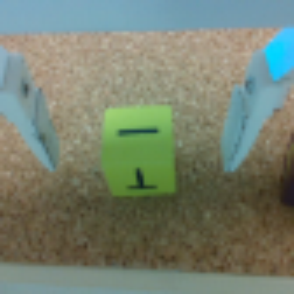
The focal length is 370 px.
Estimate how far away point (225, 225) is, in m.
0.19
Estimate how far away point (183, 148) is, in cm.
21.6
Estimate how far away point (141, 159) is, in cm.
16.5
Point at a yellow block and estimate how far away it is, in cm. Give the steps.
Location: (145, 152)
Endpoints: (103, 150), (173, 150)
Apparent size = 173 − 103 = 70 px
Actual size ≈ 3.1 cm
Depth = focal length × actual size ÷ apparent size = 370 × 3.1 ÷ 70 = 16.4 cm
